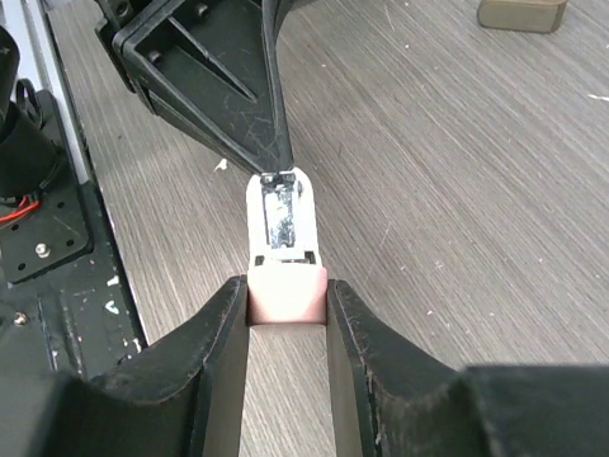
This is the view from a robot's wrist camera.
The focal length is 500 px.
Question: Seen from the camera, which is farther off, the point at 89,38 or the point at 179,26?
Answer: point at 89,38

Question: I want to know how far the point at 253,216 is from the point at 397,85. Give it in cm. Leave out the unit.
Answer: 26.1

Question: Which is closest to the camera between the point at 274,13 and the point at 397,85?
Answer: point at 274,13

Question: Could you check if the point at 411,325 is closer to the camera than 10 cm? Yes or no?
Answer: No

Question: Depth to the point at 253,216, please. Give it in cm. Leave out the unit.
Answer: 19.4

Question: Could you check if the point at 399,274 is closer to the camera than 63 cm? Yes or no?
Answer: Yes

